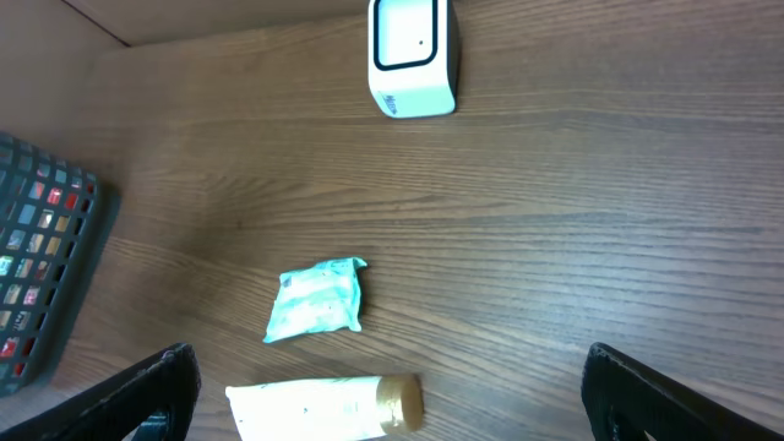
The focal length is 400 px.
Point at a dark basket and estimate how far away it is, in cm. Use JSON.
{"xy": [58, 203], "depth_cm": 58.0}
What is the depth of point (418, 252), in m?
0.416
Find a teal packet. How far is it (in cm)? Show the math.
Pixel: (316, 301)
Endpoints: (311, 268), (319, 331)
Size in the image = sqrt((319 - 311)^2 + (331 - 268)^2) = 64 px
True size: about 6.7 cm
Distance from the camera = focal length * true size / size in the image = 400 * 6.7 / 64 = 41.9 cm
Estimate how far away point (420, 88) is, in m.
0.413
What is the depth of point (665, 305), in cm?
31.4
